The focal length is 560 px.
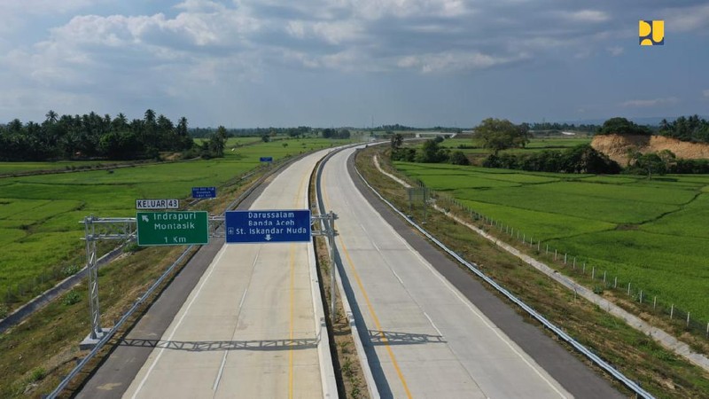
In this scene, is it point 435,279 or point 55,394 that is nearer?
point 55,394

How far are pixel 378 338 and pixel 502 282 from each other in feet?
37.5

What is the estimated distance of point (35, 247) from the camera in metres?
46.7

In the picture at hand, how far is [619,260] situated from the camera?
40.2m

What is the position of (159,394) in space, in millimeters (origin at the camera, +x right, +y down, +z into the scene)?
(-6574, 6545, 18672)

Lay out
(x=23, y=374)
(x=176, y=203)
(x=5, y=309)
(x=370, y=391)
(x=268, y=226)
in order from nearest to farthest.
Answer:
(x=370, y=391) < (x=23, y=374) < (x=268, y=226) < (x=5, y=309) < (x=176, y=203)

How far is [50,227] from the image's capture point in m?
55.7

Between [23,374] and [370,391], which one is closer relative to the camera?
[370,391]

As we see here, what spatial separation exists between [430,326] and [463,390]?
606cm

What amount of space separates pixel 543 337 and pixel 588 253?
21553 millimetres

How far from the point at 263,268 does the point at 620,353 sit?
20.7 metres

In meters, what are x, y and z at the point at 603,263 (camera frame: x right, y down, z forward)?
(17.45, 4.49, 38.81)

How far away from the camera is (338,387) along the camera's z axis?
18969 millimetres

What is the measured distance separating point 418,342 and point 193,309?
11.4 metres

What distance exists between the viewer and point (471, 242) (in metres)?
46.7

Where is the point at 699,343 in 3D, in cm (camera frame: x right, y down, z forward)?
(1548, 646, 2489)

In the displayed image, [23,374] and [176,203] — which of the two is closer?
[23,374]

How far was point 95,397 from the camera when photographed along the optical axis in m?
18.5

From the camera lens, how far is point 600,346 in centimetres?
2303

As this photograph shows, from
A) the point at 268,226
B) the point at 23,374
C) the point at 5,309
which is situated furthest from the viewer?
the point at 5,309

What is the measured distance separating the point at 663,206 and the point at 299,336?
58349mm

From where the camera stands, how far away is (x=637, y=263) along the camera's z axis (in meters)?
39.0

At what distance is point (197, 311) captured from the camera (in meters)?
26.9
